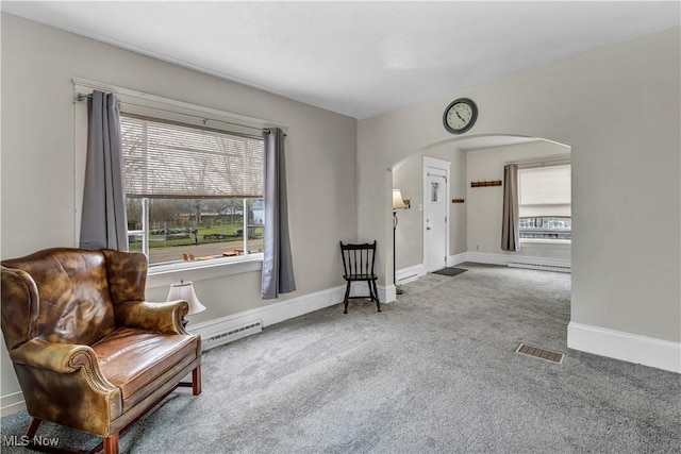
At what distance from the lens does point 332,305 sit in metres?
4.27

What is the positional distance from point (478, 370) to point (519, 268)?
4.82 metres

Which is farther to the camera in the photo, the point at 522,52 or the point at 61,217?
the point at 522,52

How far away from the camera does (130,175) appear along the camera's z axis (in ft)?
8.54

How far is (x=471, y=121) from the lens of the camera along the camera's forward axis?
342cm

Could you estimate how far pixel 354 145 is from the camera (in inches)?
181

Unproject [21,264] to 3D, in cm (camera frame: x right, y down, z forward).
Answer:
(-187, 22, 187)

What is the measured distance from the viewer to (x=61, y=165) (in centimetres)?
229

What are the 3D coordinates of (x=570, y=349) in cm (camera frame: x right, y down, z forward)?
(207, 110, 286)

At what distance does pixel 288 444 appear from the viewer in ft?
5.74

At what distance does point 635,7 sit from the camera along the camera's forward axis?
2164 millimetres

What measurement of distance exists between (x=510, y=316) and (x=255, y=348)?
2887 millimetres

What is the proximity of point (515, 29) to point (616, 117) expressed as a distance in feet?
3.84

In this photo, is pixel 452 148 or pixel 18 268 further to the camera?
pixel 452 148

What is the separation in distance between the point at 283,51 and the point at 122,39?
4.01ft

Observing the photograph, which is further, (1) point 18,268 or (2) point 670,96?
(2) point 670,96

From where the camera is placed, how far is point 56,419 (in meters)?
1.65

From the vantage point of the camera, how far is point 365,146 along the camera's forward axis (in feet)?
14.8

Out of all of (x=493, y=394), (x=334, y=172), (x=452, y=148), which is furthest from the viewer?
(x=452, y=148)

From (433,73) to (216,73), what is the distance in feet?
6.92

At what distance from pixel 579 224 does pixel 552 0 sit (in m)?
1.83

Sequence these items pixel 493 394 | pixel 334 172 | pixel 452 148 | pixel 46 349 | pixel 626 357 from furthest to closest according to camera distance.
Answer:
pixel 452 148
pixel 334 172
pixel 626 357
pixel 493 394
pixel 46 349

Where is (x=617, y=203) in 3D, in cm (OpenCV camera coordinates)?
(232, -20, 267)
